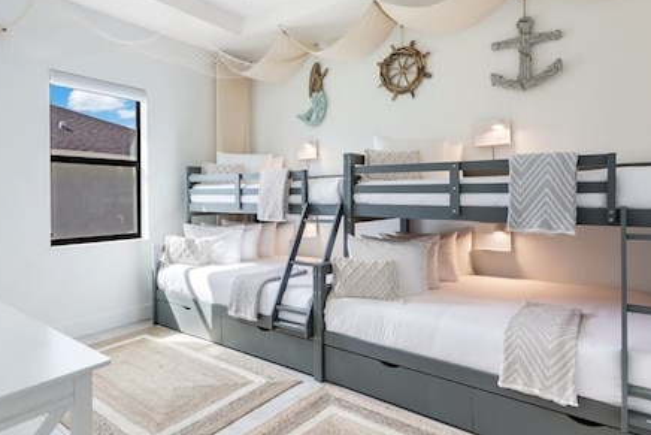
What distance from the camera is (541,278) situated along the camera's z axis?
3120 millimetres

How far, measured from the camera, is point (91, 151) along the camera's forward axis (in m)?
3.62

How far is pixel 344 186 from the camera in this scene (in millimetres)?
2842

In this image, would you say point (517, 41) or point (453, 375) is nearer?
point (453, 375)

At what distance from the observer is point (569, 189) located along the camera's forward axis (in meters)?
2.01

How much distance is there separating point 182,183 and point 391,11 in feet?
8.37

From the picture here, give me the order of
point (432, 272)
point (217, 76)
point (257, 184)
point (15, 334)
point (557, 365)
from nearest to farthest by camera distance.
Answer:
point (15, 334) → point (557, 365) → point (432, 272) → point (257, 184) → point (217, 76)

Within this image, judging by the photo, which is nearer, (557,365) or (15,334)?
(15,334)

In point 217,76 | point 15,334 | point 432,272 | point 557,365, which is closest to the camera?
point 15,334

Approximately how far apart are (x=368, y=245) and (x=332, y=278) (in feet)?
1.07

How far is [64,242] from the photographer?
3423 mm

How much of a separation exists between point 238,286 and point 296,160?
1.80m

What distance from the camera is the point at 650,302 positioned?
8.12 feet

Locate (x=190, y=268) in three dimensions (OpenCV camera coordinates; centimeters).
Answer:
(-117, 43, 359)

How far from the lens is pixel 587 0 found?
2.88 metres

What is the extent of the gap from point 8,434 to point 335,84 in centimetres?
356

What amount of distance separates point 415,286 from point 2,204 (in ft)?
9.77

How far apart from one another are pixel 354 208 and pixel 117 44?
2.62 meters

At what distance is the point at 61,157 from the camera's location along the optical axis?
339cm

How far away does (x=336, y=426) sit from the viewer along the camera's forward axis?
7.22ft

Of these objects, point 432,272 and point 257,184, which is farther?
point 257,184

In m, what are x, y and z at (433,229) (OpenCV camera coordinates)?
(0.90, 0.10, 3.57)

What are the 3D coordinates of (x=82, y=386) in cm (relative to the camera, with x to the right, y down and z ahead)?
(-74, 51, 127)
